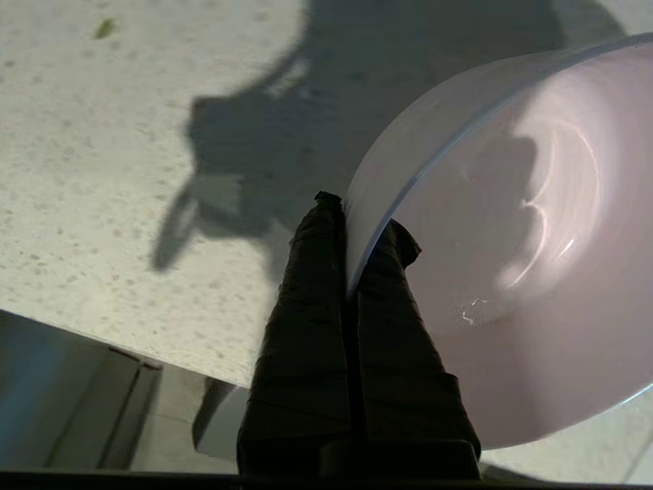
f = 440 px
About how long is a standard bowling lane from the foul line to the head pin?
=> About 18 metres (60 feet)
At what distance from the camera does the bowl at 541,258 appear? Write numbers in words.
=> Nineteen centimetres
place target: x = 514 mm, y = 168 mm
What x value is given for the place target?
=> 514 mm
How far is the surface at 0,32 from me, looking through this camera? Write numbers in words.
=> Fifteen centimetres
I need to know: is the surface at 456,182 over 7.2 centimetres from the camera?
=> Yes
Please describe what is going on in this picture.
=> A dark two-fingered gripper has its fingers on either side of the rim of a pale pinkish bowl. The bowl is over a light speckled surface, with a large shadow cast across it. Part of a lower area can be seen past the edge of the surface.
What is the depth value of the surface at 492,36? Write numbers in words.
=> Seventeen centimetres
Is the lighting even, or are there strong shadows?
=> There are strong shadows.
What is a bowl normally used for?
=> It is normally used for holding, mixing or serving food.
